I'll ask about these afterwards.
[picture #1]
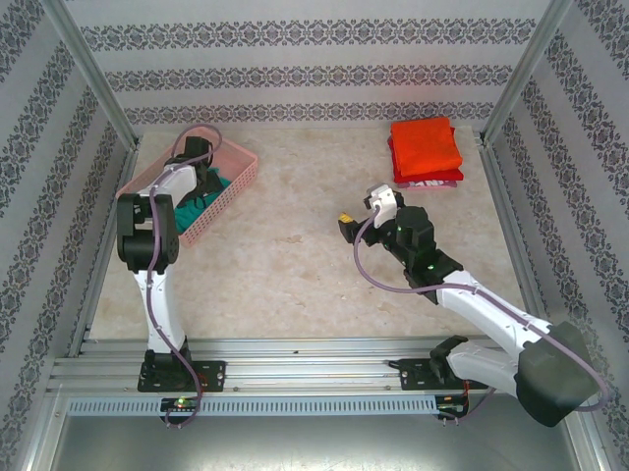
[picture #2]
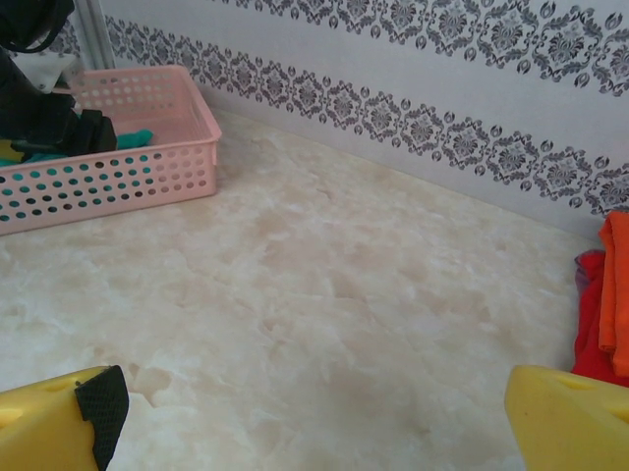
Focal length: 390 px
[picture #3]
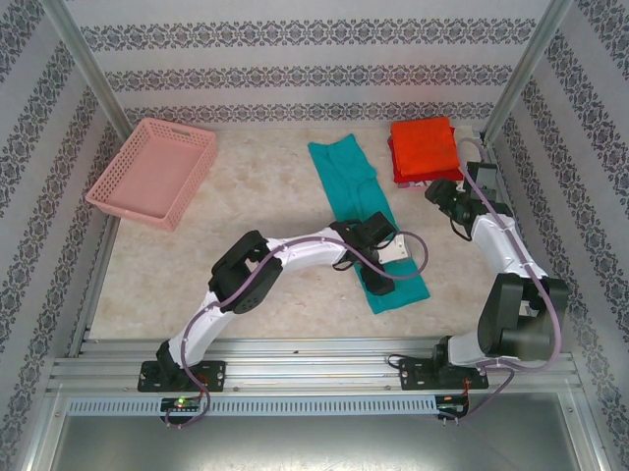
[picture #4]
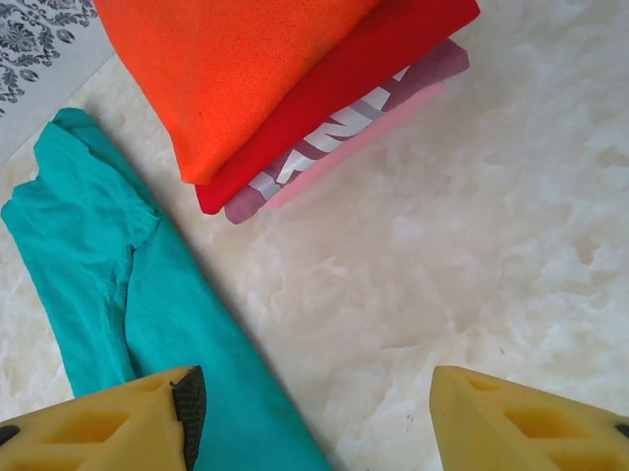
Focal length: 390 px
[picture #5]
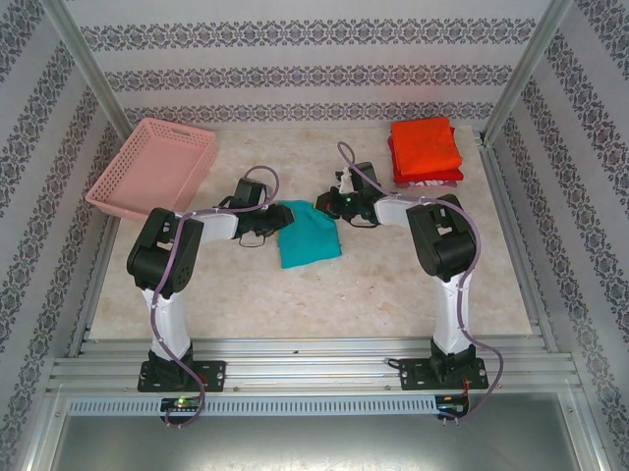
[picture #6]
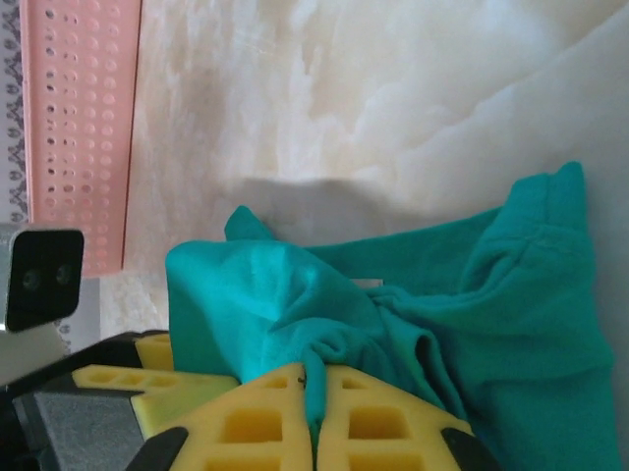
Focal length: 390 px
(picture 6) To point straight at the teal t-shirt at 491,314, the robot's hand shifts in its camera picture up.
